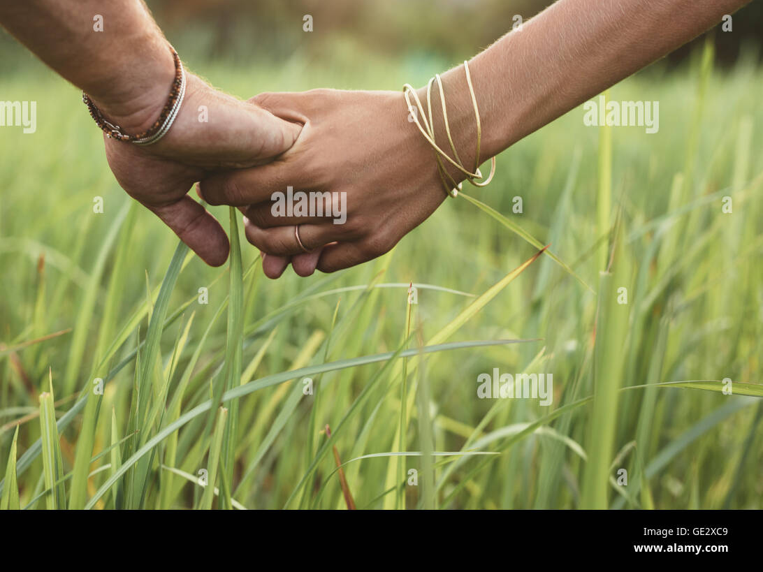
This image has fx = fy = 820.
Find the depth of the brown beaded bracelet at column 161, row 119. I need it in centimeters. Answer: 41.7 centimetres.
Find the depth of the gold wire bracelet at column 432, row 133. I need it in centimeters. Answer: 44.9 centimetres.
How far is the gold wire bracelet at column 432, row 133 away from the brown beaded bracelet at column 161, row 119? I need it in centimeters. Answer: 14.6 centimetres.
